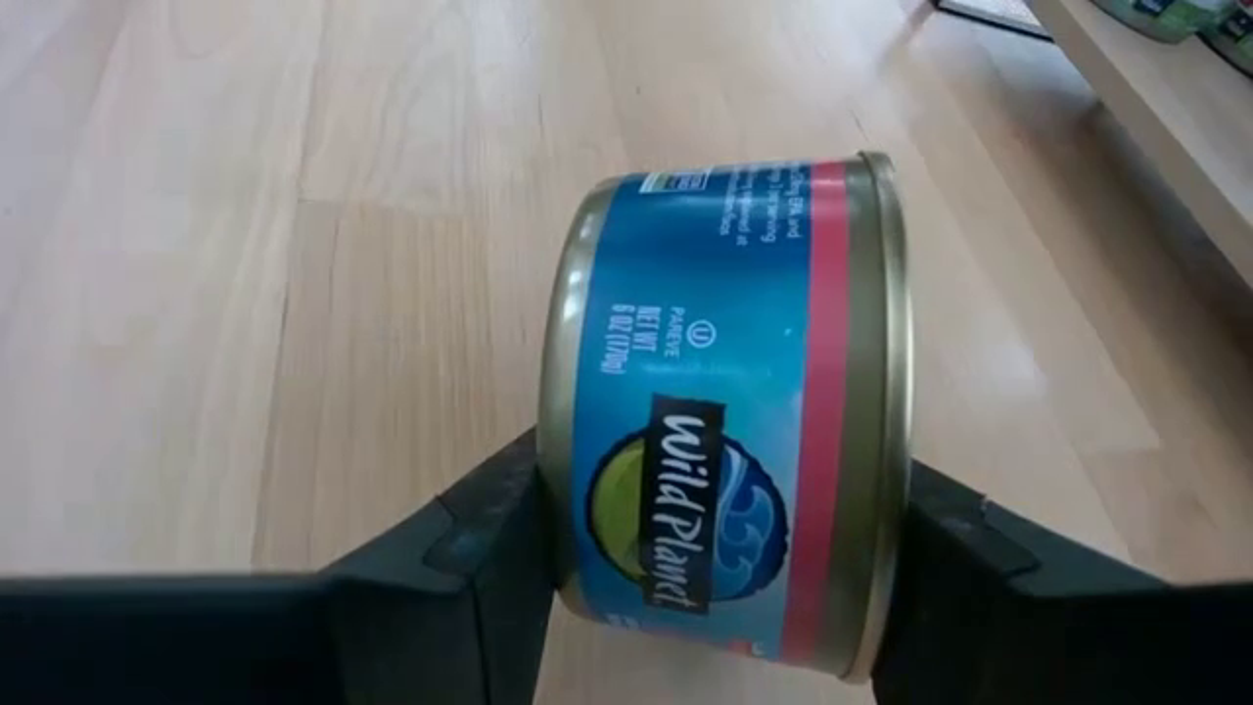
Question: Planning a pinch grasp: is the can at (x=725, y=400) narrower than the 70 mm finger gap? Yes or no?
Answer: yes

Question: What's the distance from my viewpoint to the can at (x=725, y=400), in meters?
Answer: 0.076

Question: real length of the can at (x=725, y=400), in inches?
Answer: 2.7

